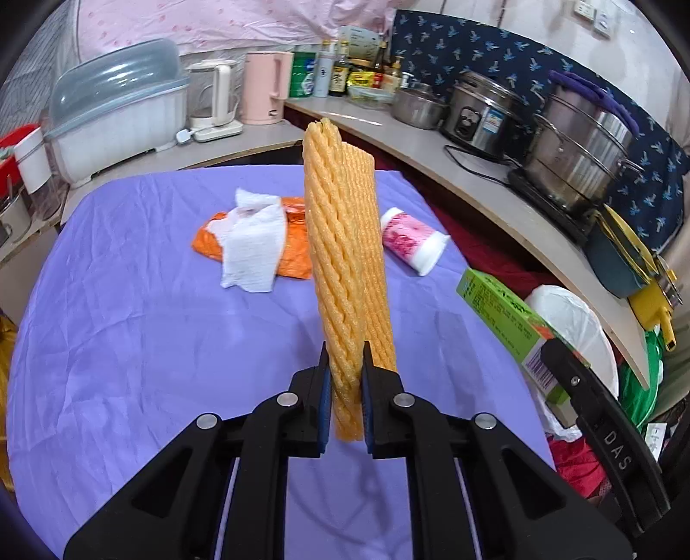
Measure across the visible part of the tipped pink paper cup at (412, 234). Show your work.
Actual size ~ 5.8 cm
Opposite edges: (399, 259), (420, 220)
Size in pixels = sqrt((420 - 399)**2 + (259 - 220)**2) = 44 px
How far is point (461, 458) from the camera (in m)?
0.060
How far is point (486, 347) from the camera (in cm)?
28.9
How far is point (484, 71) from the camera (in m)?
0.685
